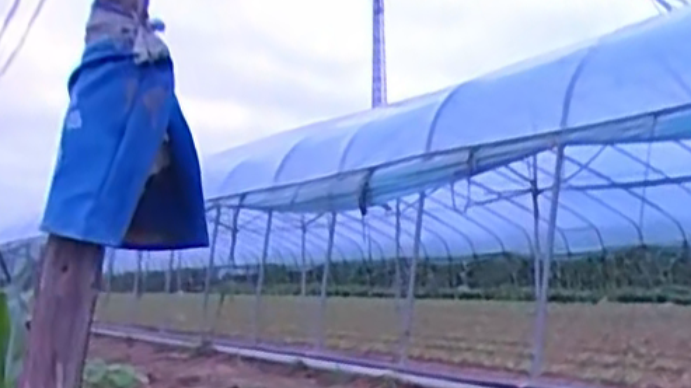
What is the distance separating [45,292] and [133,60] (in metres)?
0.278

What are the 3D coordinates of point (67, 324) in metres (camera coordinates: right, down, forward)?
(-0.310, 0.146, 0.988)

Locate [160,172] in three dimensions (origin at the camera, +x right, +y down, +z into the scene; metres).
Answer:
(-0.206, -0.023, 0.987)

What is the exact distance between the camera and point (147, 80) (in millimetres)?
899

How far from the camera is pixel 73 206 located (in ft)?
3.134

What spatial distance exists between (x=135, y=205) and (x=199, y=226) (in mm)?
97

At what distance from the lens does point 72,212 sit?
0.958m

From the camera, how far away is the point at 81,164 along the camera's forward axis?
36.41 inches

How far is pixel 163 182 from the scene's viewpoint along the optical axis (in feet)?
3.292

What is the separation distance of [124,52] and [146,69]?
4.6 centimetres

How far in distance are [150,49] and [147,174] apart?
15.5cm

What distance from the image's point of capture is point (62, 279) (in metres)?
0.964

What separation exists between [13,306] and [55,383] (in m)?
1.115

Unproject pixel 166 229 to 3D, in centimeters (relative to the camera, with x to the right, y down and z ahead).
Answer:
(-21.3, 4.2, 105.2)

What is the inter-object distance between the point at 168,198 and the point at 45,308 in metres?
0.182

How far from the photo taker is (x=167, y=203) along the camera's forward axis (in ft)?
3.378

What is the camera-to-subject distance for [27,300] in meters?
2.124

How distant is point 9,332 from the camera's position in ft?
6.791
